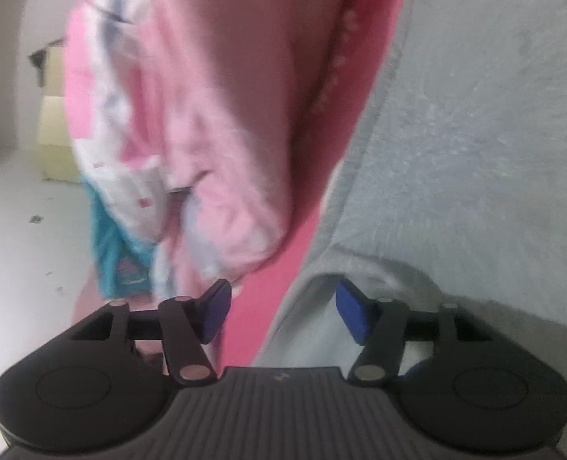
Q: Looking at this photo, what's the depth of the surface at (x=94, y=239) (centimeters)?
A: 65.7 cm
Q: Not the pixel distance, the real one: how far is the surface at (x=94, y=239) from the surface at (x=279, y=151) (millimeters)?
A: 621 mm
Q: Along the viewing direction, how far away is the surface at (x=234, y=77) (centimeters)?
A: 21.4 cm
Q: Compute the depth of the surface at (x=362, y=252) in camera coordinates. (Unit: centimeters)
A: 22.2 cm
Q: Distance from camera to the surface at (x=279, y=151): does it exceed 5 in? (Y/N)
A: Y
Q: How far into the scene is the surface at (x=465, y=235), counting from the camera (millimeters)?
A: 145 mm
